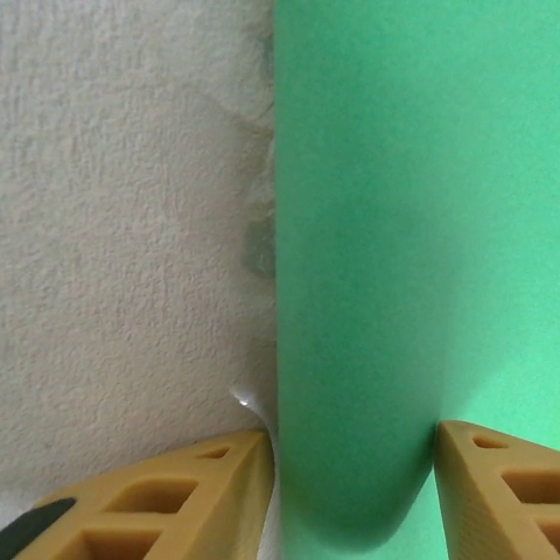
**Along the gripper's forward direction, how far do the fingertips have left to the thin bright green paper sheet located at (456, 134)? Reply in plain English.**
Only counting the approach direction, the thin bright green paper sheet is forward of the fingertip plane by 0.5 inches.

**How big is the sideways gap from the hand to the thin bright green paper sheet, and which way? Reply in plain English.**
Taken left-right from the claw, the thin bright green paper sheet is located 0.8 inches to the right.

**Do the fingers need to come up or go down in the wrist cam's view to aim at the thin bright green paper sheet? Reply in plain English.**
In the gripper's camera frame, the direction toward the thin bright green paper sheet is up.

